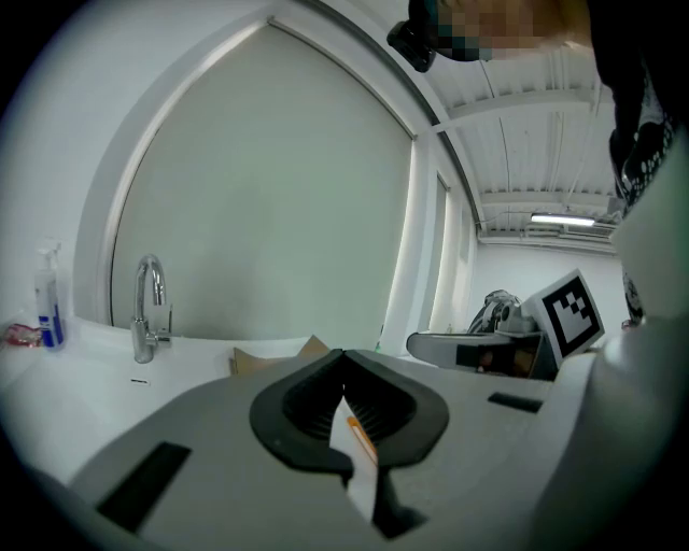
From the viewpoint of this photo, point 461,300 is 2239mm away.
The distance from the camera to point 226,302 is 526mm.
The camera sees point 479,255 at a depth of 2842mm.
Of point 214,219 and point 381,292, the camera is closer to point 214,219.
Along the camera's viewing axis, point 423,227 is 1096mm out.
